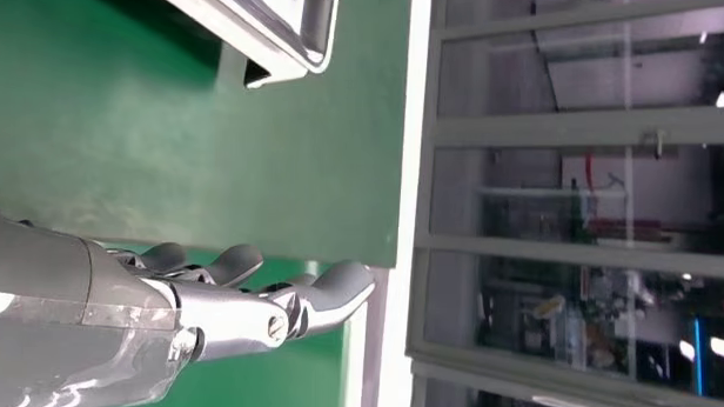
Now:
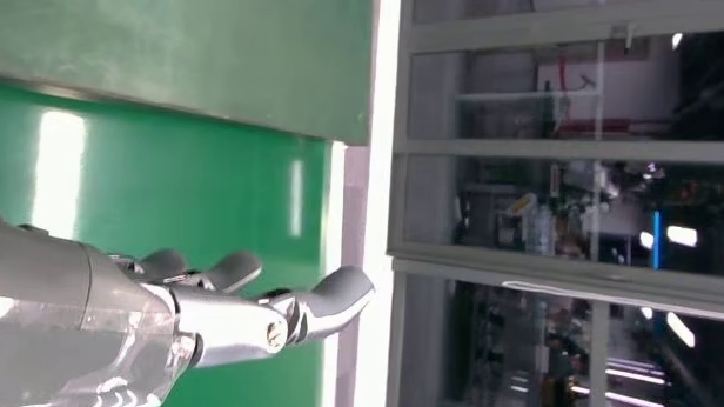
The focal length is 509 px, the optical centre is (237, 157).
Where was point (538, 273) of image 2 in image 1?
[571, 390]
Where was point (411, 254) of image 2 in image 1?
[432, 357]
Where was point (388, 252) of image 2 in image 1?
[407, 352]
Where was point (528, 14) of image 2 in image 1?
[553, 114]
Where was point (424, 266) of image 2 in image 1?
[446, 371]
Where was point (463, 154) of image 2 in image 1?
[487, 253]
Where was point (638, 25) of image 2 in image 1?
[667, 132]
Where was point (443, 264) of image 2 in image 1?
[466, 370]
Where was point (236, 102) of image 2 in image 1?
[263, 236]
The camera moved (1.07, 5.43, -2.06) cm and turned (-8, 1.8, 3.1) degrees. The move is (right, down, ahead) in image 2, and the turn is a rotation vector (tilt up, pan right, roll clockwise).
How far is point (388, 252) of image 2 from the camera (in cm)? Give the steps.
Match in image 1: (407, 352)
Lens distortion: small
Without the rotation = (407, 352) rotated by (8, -1.8, -3.1) degrees = (391, 264)
Disparity in y = 264 - 252 = 12 px
Pixels from centre = 264 - 157 = 107 px
Depth = (focal length · move down - pixels from centre · move ahead) / disparity = (509 · 5.43 - 107 · (-2.06)) / 12 = (2763.87 - (-220.42)) / 12 = 2984.29 / 12 = 248.7 cm
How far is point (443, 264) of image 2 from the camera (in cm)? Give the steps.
Match in image 1: (466, 370)
Lens distortion: small
Without the rotation = (466, 370) rotated by (8, -1.8, -3.1) degrees = (446, 277)
Disparity in y = 277 - 264 = 13 px
Pixels from centre = 277 - 157 = 120 px
Depth = (focal length · move down - pixels from centre · move ahead) / disparity = (509 · 5.43 - 120 · (-2.06)) / 13 = (2763.87 - (-247.2)) / 13 = 3011.07 / 13 = 231.6 cm
